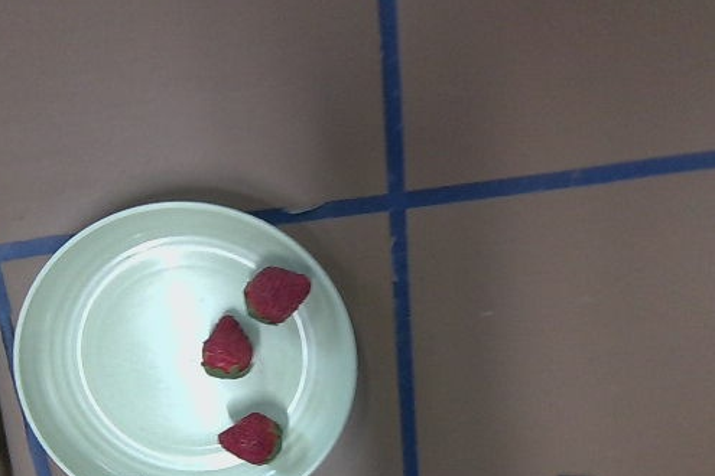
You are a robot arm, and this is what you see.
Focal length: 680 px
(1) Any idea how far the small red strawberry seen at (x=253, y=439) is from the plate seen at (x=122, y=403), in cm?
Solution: 8.5
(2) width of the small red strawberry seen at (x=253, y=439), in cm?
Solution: 2.9
